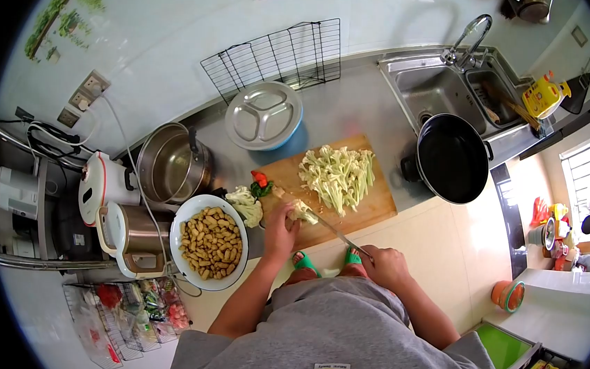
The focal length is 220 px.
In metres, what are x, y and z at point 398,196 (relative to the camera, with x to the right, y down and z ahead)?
(0.322, 0.039, 0.611)

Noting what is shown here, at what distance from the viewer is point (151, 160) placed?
1.952 feet

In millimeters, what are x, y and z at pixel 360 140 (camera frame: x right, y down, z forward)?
(189, -130, 597)

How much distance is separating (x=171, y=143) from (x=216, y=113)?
0.198 meters

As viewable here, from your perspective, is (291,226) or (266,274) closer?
(266,274)

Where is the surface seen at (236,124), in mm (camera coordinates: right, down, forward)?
(-172, -171, 590)

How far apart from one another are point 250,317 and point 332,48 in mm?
713

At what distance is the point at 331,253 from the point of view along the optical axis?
48.63 inches

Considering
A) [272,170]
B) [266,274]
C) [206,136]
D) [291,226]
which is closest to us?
[266,274]

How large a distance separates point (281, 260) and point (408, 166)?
1.327ft

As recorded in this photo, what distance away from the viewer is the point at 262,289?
16.15 inches

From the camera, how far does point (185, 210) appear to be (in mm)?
586

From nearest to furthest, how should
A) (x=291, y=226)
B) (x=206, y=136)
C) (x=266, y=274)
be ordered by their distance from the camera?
(x=266, y=274) → (x=291, y=226) → (x=206, y=136)

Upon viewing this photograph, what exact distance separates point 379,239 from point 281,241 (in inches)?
38.46

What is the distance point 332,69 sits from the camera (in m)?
0.623

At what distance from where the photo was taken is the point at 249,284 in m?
0.410

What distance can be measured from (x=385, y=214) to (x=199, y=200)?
0.533 m

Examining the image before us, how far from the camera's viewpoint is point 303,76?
64.9cm

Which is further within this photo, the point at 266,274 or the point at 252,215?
the point at 252,215

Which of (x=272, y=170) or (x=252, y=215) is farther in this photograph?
(x=272, y=170)

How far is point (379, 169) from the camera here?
56.4 centimetres

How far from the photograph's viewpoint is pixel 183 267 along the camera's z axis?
0.557m

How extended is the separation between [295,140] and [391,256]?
47.1 centimetres
